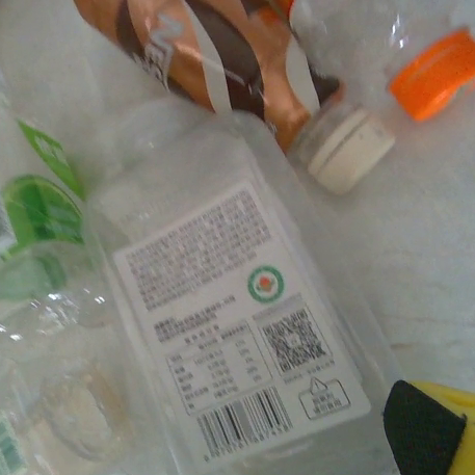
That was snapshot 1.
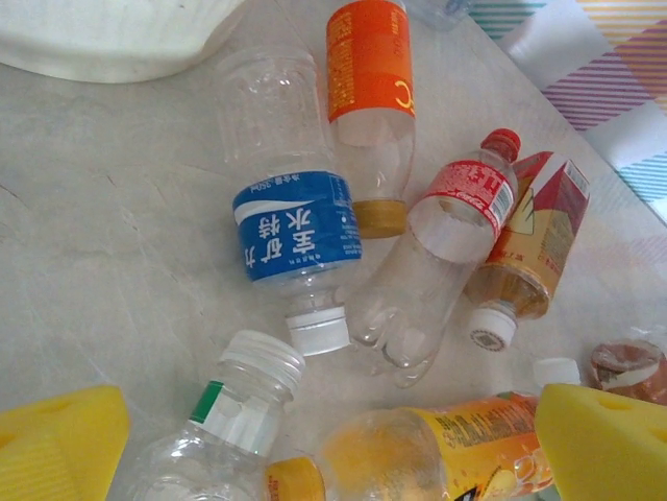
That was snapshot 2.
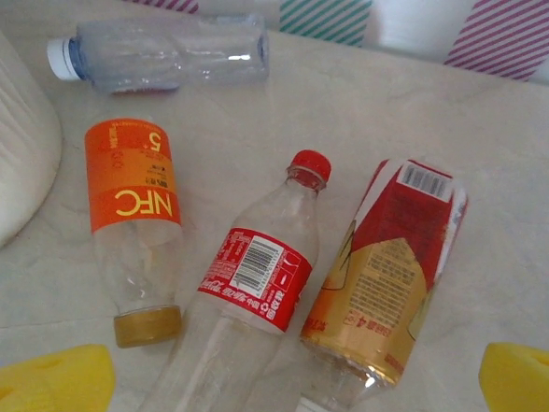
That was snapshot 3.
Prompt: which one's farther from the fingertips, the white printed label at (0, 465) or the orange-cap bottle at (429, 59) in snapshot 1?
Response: orange-cap bottle

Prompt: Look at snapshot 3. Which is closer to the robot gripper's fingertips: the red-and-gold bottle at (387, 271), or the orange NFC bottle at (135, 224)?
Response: red-and-gold bottle

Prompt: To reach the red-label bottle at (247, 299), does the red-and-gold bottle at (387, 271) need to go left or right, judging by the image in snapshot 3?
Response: left

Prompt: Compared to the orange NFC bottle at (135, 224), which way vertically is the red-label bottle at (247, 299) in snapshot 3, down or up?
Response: down

